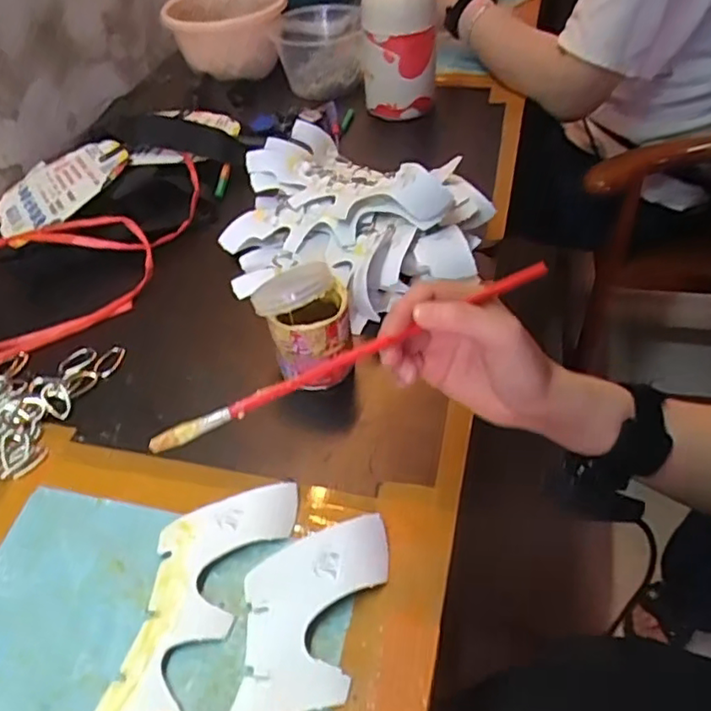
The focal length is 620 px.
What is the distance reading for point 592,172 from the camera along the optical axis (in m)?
0.899

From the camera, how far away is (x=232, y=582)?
15.87 inches

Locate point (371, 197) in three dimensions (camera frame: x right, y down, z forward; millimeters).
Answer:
(15, -156, 610)

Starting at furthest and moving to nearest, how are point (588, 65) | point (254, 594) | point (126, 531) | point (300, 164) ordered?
point (588, 65)
point (300, 164)
point (126, 531)
point (254, 594)

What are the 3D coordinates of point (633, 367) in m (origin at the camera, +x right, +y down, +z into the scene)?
(0.691, 0.030, 1.533)

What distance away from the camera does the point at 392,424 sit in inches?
19.02

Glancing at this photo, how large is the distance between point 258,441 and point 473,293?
0.210 metres

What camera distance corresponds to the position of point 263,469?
1.511ft

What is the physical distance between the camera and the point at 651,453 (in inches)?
16.15

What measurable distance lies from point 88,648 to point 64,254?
1.378 feet

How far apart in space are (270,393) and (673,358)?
1462 millimetres

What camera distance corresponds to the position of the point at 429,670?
358 millimetres

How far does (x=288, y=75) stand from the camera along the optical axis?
0.999m

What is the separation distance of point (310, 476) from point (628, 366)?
1294mm

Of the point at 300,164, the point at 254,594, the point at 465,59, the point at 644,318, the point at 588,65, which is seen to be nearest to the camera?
the point at 254,594

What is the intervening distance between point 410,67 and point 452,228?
0.427 meters

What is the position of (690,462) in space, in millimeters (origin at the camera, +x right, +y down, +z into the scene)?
(239, 76, 440)

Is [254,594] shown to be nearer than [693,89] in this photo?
Yes

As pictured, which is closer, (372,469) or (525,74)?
(372,469)

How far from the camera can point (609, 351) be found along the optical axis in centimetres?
153.7

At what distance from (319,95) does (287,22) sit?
21.6 cm

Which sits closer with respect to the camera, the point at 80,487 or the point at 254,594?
the point at 254,594

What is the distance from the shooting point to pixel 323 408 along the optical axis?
0.505m
